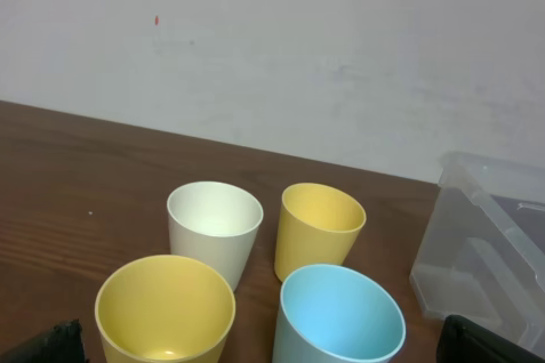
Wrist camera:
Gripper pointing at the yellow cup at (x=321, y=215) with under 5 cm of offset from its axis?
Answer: nope
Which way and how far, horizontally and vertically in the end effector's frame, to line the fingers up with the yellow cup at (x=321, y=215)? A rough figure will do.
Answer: right 7 cm, down 9 cm
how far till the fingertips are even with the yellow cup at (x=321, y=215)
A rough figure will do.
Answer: approx. 25 cm
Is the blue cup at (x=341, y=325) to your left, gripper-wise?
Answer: nope
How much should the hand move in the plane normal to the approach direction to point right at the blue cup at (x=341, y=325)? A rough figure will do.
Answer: right 6 cm, down 13 cm
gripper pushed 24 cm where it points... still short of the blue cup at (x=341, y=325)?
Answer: nope
